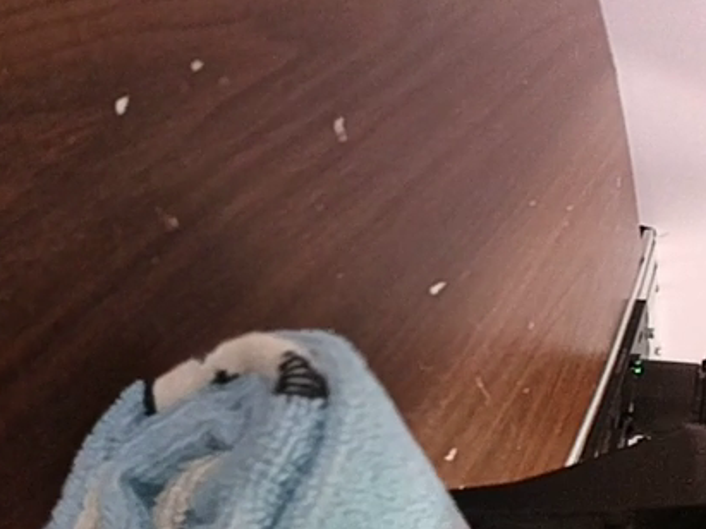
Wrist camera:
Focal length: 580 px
Point x=227, y=261 lies at roughly 12.5 cm from the camera.
Point x=540, y=174 appears at a camera distance of 28.2 cm.
Looking through the camera, point x=6, y=253 is about 8.6 cm away.
